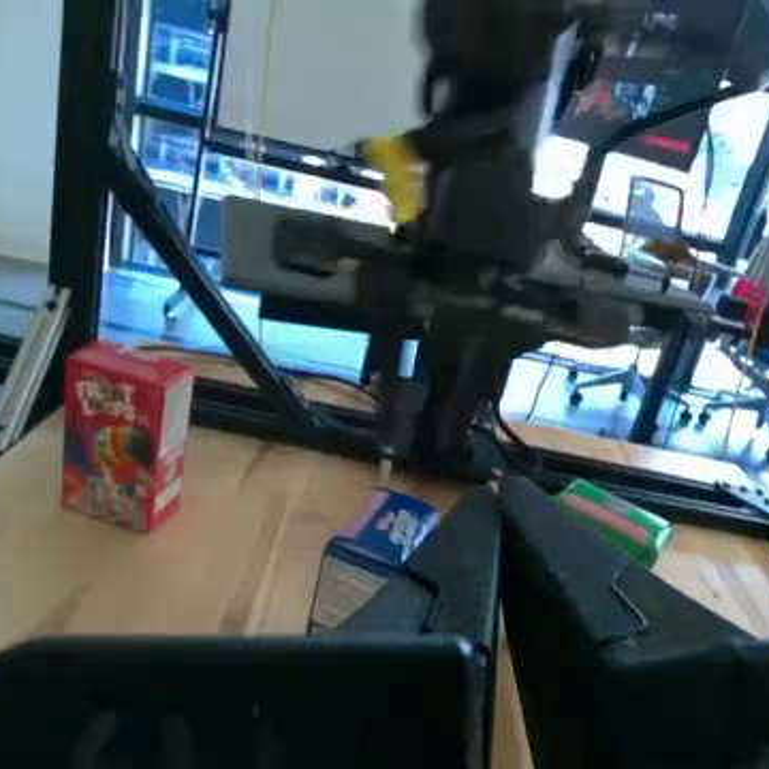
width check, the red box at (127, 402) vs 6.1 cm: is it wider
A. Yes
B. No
A
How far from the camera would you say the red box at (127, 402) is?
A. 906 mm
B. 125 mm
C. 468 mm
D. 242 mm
C
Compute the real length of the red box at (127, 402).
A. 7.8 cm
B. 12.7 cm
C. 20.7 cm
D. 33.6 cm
B
